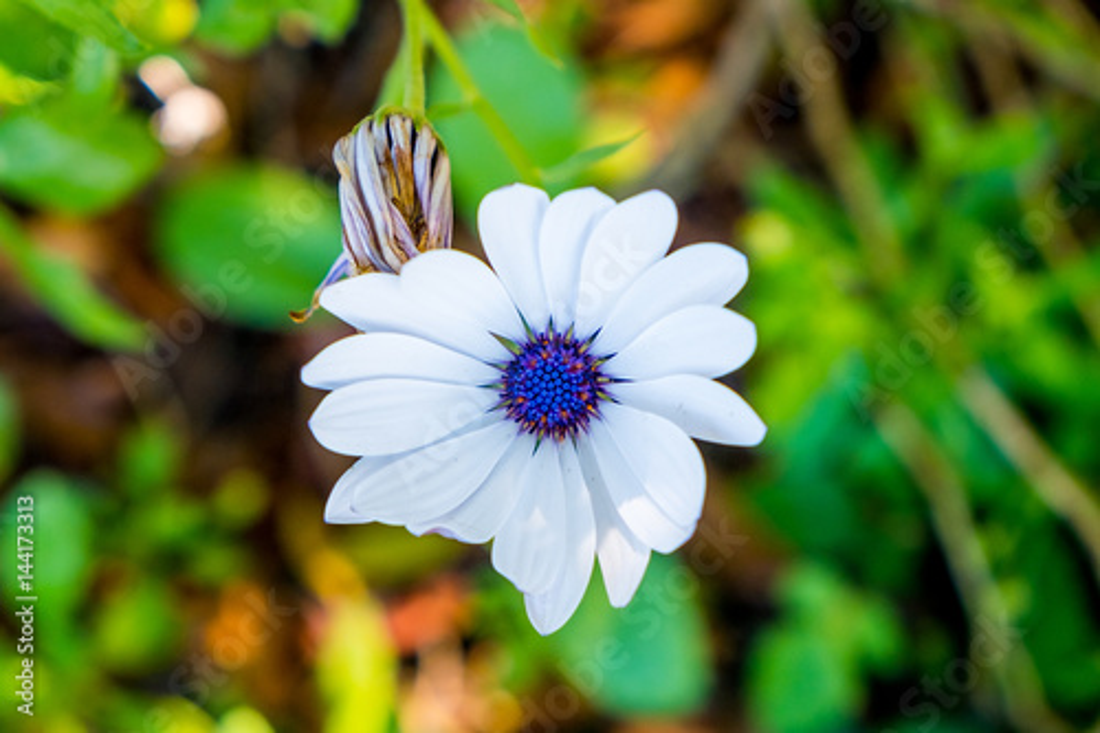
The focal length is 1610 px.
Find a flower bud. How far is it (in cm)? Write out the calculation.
Location: (390, 197)
Endpoints: (302, 320), (412, 119)
Size in the image = √((412 - 302)² + (320 - 119)²) = 229 px
Actual size ≈ 2.8 cm
Depth = focal length · actual size / size in the image = 1610 · 2.8 / 229 = 19.7 cm
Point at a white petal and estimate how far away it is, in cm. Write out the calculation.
Location: (392, 362)
Endpoints: (306, 364), (498, 370)
Size in the image = √((498 - 306)² + (370 - 364)²) = 192 px
Actual size ≈ 2.3 cm
Depth = focal length · actual size / size in the image = 1610 · 2.3 / 192 = 19.3 cm
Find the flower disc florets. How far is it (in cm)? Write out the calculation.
Location: (553, 386)
Endpoints: (529, 432), (577, 340)
Size in the image = √((577 - 529)² + (432 - 340)²) = 104 px
Actual size ≈ 1.4 cm
Depth = focal length · actual size / size in the image = 1610 · 1.4 / 104 = 21.7 cm
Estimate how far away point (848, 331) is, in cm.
30.1
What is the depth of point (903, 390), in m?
0.311
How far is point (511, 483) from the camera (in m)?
0.207
